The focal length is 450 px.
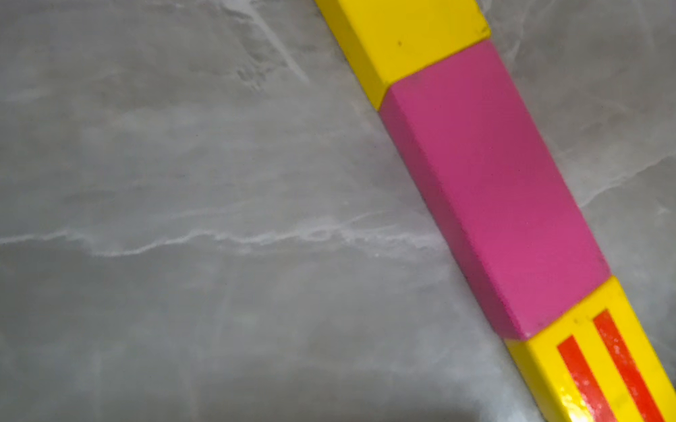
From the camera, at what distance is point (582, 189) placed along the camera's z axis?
114 millimetres

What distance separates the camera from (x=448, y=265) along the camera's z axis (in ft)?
0.356

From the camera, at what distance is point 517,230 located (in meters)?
0.096

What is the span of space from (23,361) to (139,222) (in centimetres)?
3.1

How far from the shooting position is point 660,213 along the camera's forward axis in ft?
0.373

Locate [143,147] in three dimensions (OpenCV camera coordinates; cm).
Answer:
(-3.9, -1.2, 10.9)

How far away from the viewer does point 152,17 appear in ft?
0.376

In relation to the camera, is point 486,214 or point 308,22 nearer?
point 486,214

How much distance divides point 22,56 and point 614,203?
0.460ft

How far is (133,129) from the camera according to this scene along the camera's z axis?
11.0cm

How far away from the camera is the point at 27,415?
0.326 ft

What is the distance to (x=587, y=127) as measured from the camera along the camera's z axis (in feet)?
0.384

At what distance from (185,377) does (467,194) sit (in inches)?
2.70

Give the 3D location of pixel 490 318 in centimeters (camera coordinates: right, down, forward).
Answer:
(3.7, 2.4, 10.3)

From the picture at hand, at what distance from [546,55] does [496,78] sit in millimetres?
30

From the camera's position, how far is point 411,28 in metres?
0.103

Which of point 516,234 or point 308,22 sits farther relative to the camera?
point 308,22

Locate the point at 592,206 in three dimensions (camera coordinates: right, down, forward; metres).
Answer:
(0.070, -0.001, 0.113)

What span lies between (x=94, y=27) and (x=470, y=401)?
0.372 ft

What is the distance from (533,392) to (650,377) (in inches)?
1.10

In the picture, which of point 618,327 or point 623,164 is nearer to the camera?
point 618,327
